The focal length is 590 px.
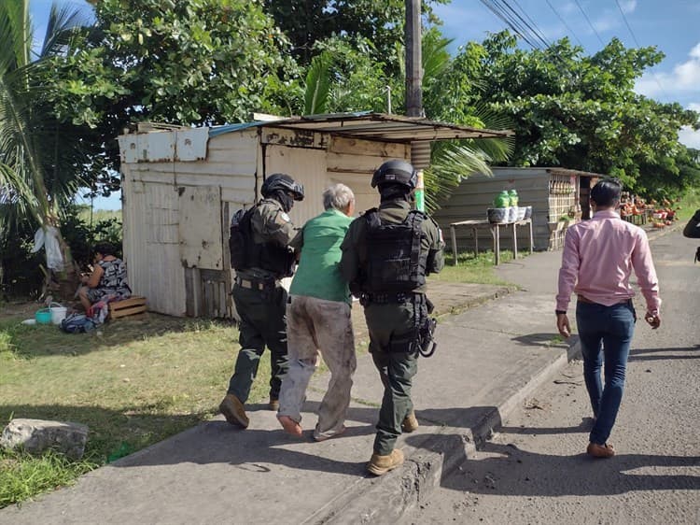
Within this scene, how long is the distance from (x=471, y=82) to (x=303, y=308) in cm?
1110

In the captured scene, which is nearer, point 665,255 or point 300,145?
point 300,145

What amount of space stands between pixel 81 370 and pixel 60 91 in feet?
16.5

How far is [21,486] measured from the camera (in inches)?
128

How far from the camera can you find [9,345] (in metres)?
6.81

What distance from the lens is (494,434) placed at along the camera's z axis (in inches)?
172

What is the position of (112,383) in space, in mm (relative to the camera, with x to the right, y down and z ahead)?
(-2154, 1096, 5379)

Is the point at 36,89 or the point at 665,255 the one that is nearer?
the point at 36,89

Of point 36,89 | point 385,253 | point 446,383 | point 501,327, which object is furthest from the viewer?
point 36,89

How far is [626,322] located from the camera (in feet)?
12.1

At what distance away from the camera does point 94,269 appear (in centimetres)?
832

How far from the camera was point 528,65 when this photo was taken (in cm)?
1814

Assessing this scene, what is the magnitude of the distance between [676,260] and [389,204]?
12.7 metres

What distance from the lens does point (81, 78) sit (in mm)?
9102

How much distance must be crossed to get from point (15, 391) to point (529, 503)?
14.2 ft

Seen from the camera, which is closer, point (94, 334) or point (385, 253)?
point (385, 253)

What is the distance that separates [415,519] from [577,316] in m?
1.72

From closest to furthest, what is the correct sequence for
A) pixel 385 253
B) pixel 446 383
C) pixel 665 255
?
pixel 385 253 < pixel 446 383 < pixel 665 255

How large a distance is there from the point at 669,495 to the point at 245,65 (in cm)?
860

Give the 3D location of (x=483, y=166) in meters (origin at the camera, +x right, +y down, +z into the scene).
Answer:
(2.63, -1.88, 11.66)

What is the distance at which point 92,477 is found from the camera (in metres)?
3.48

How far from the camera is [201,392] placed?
16.6 ft

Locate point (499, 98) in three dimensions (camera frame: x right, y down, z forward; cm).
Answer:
(455, -497, 1800)
